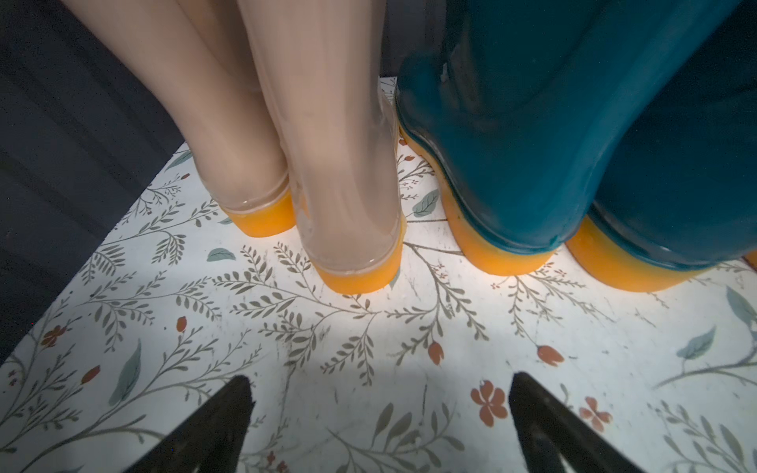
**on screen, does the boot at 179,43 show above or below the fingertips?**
Above

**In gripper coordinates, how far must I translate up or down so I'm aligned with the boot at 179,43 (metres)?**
Up by 0.104 m

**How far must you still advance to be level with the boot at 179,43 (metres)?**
0.059 m

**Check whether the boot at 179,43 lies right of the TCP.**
No

